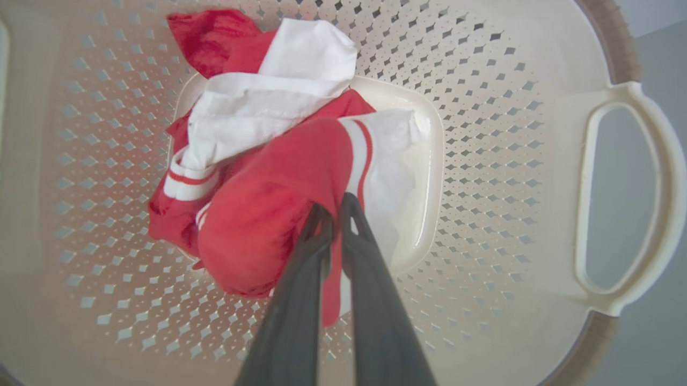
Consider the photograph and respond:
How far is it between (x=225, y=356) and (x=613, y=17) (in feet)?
0.923

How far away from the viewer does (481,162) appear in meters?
0.230

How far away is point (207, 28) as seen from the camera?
0.177 meters

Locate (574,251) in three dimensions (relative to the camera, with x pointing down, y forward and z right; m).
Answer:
(0.038, 0.151, 0.137)

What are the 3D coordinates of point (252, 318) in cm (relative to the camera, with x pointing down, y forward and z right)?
(9.5, 18.9, -6.4)

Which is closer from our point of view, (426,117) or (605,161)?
(605,161)

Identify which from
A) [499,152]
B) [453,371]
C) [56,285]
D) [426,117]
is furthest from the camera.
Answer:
[426,117]

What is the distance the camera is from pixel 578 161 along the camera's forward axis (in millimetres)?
155

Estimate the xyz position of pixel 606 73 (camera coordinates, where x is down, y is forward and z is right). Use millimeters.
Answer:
(-63, 137, 146)

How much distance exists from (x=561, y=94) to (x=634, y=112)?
3.9 cm

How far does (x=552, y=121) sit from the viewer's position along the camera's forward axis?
6.66 inches

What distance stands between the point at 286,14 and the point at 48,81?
0.137 meters

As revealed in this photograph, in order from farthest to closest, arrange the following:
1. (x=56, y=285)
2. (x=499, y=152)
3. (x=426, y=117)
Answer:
1. (x=426, y=117)
2. (x=499, y=152)
3. (x=56, y=285)

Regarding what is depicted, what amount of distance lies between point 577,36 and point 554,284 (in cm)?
14.4

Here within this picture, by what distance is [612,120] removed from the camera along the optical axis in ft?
0.457

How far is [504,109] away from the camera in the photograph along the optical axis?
0.658 feet

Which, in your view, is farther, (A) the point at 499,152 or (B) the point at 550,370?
(A) the point at 499,152

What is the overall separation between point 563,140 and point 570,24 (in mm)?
67

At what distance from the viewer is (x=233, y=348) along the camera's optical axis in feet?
0.534

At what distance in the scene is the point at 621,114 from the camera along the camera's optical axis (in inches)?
5.34

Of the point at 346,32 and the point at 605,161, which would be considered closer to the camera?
the point at 605,161

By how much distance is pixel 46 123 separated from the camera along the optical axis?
12.1 centimetres

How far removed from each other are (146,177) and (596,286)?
11.63 inches
